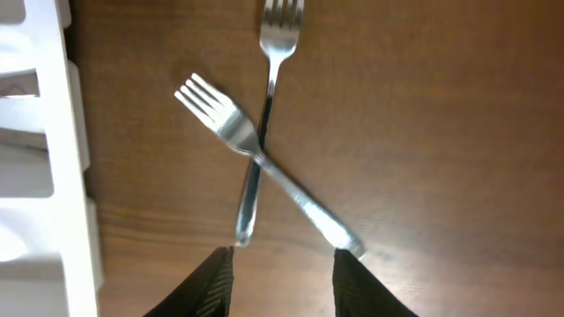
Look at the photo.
Between pixel (173, 275) and pixel (493, 112), which is at greater depth? -> pixel (173, 275)
distance camera pixel (257, 187)
In cm, please. No need to be exact. -> 23
If I'm looking through this camera, how far away is pixel (243, 14) (cm)? No need to be exact. -> 20
what depth is pixel (388, 104) at
In cm, please. No need to be exact. -> 21
